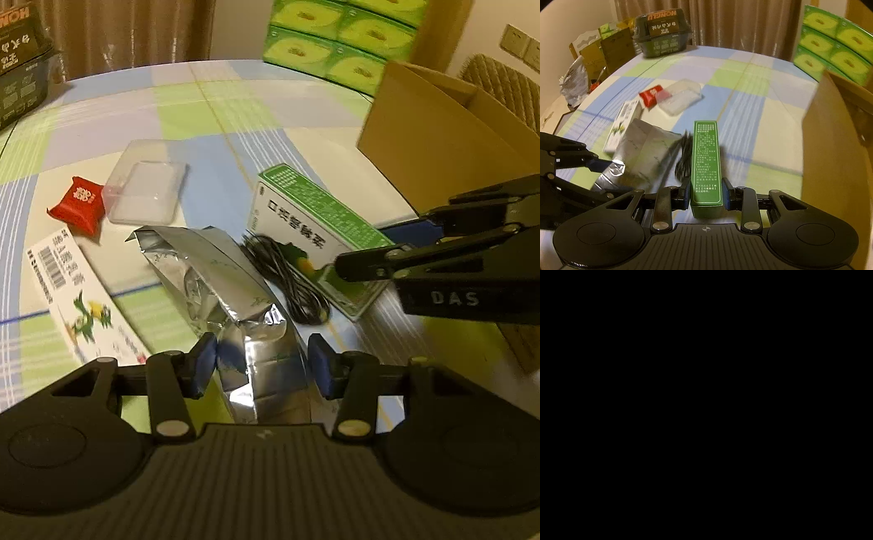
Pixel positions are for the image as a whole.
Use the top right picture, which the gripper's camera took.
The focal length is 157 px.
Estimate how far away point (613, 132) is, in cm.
23.4
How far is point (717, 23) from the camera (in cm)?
100.5
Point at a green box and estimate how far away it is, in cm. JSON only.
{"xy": [706, 158], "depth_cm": 13.1}
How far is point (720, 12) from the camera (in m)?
0.918
